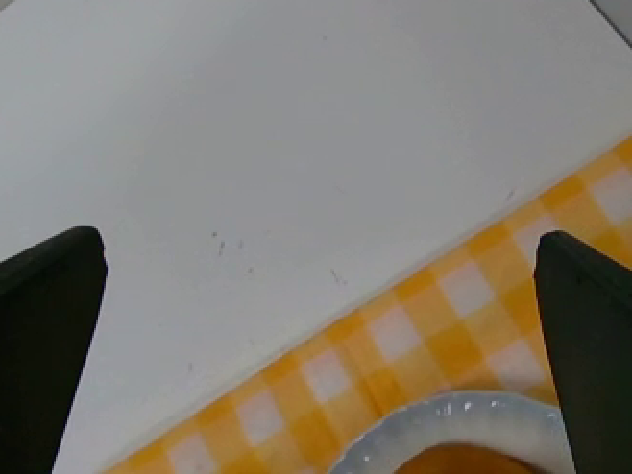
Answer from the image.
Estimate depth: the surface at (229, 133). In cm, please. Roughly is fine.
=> 54 centimetres
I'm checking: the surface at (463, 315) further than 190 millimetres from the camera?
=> Yes
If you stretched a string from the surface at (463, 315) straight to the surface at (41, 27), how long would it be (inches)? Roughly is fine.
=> 16 inches
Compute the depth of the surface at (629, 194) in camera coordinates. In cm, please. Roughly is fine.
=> 42 centimetres
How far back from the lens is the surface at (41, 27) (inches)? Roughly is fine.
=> 24 inches
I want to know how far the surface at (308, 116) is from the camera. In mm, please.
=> 517 millimetres
